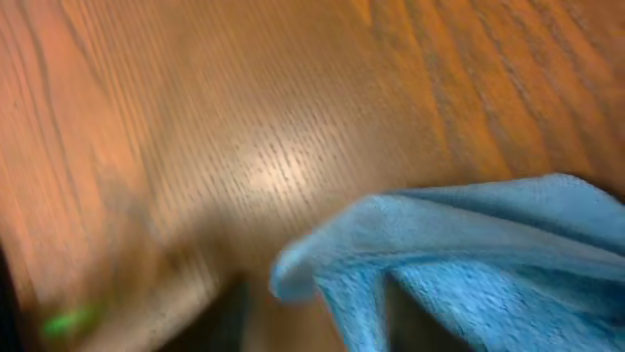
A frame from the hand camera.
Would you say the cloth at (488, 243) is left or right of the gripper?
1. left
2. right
2
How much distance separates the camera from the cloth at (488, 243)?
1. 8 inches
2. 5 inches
2
